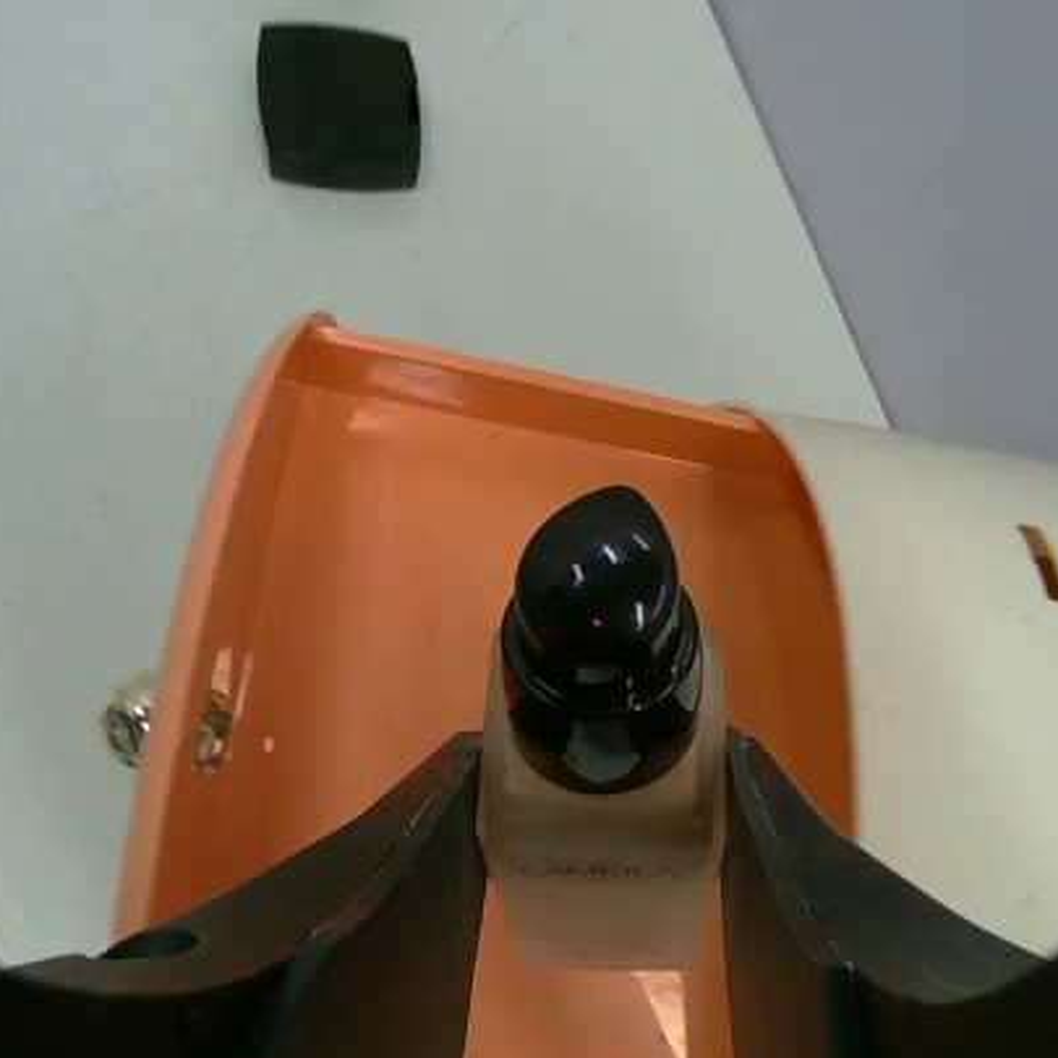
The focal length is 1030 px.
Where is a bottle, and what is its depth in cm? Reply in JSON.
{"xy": [602, 798], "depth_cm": 12.5}
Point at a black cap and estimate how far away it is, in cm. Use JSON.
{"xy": [602, 641], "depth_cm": 10.5}
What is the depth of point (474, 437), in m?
0.26
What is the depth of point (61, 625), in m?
0.38
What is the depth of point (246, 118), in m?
0.44
